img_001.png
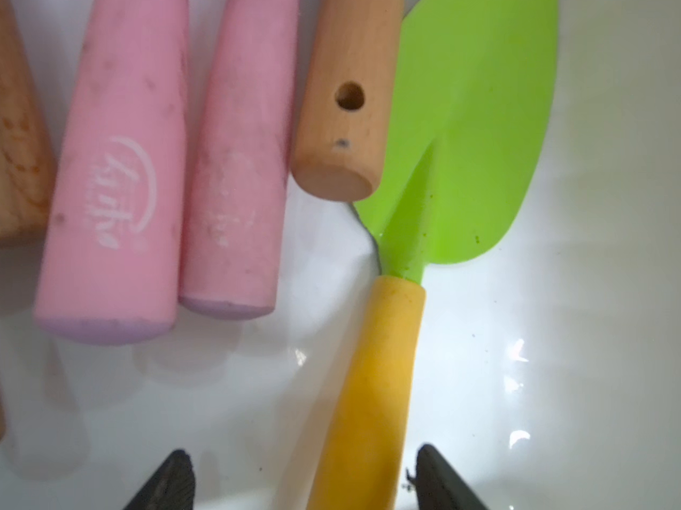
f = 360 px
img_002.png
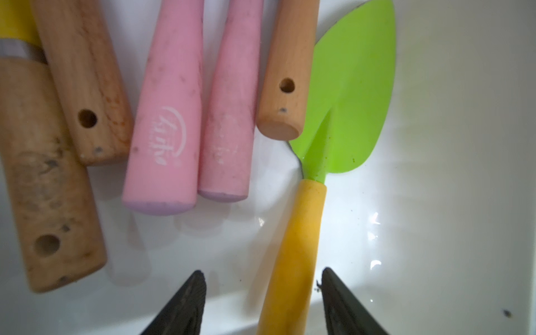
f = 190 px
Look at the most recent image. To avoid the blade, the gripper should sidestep left.
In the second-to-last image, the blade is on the right.
